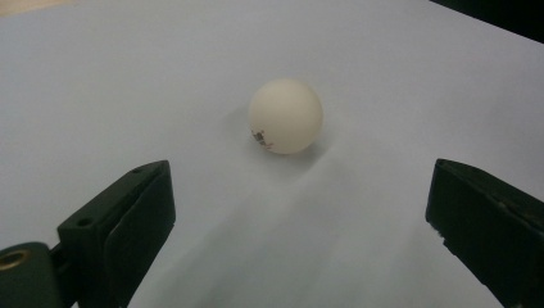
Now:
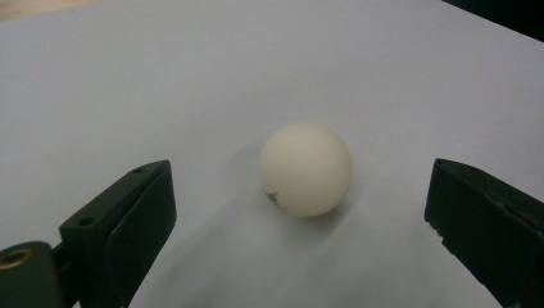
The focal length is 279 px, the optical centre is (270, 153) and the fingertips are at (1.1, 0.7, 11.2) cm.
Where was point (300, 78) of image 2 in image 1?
[284, 55]
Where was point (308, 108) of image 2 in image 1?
[290, 78]
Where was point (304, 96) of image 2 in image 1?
[287, 69]
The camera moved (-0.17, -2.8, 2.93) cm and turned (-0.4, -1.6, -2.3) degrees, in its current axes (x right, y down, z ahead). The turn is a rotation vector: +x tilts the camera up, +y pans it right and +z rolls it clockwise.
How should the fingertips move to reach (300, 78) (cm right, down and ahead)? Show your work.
Same point in image 1: (284, 55)
Lens distortion: small
Without the rotation = (284, 55) rotated by (0.4, 1.6, 2.3) degrees = (296, 53)
Parallax in y = 53 − 78 = -25 px
Pixels from centre = 53 − 153 = -100 px
Depth = (focal length × move down − pixels from centre × move ahead) / parallax = (279 × (-2.8) − (-100) × 2.93) / (-25) = (-781.2 − (-293)) / (-25) = -488.2 / (-25) = 19.5 cm
Right of the camera = (x − centre x) × depth / focal length = (300 − 270) × 19.5 / 279 = 2.1 cm
Down from the camera = (y − centre y) × depth / focal length = (78 − 153) × 19.5 / 279 = -5.2 cm
From the fingertips = (right, down, depth) − fingertips = (2.1, -5.2, 19.5) − (1.1, 0.7, 11.2) = (1.0, -5.9, 8.3) cm
Would the fingertips close on that exact spot? no
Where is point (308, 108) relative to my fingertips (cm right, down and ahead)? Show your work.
Same point in image 1: (290, 78)
Lens distortion: small
Without the rotation = (290, 78) rotated by (0.4, 1.6, 2.3) degrees = (301, 77)
Parallax in y = 77 − 108 = -31 px
Pixels from centre = 77 − 153 = -76 px
Depth = (focal length × move down − pixels from centre × move ahead) / parallax = (279 × (-2.8) − (-76) × 2.93) / (-31) = (-781.2 − (-222.68)) / (-31) = -558.52 / (-31) = 18.0 cm
Right of the camera = (x − centre x) × depth / focal length = (308 − 270) × 18.0 / 279 = 2.5 cm
Down from the camera = (y − centre y) × depth / focal length = (108 − 153) × 18.0 / 279 = -2.9 cm
From the fingertips = (right, down, depth) − fingertips = (2.5, -2.9, 18.0) − (1.1, 0.7, 11.2) = (1.4, -3.6, 6.8) cm
Would the fingertips close on that exact spot? no
